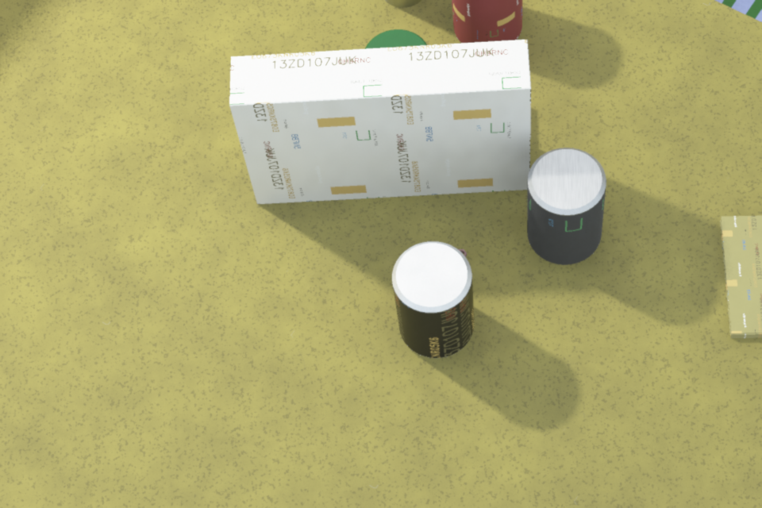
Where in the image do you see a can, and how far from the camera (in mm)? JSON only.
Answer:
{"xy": [565, 205], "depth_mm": 1565}

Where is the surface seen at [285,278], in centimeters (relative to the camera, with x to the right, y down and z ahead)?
(-9.6, 2.4, 167.5)

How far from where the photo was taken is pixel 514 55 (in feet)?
5.102

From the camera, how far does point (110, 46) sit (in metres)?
1.824

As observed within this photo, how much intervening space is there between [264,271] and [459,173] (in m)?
0.220

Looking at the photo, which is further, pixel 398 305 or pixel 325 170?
pixel 325 170

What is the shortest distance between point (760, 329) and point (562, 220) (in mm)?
221

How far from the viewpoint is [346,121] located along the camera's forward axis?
5.188 ft

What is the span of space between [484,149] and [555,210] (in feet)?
0.357

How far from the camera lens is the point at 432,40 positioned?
179.7 centimetres

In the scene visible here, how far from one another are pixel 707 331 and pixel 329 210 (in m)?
0.398

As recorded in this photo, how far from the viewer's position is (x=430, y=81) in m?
1.548

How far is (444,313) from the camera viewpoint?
1533mm

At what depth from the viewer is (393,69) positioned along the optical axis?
5.110 feet

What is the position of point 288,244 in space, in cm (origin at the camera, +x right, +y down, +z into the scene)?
(-9.4, -1.0, 169.3)

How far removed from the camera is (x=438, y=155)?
64.50 inches

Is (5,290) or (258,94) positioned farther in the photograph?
(5,290)
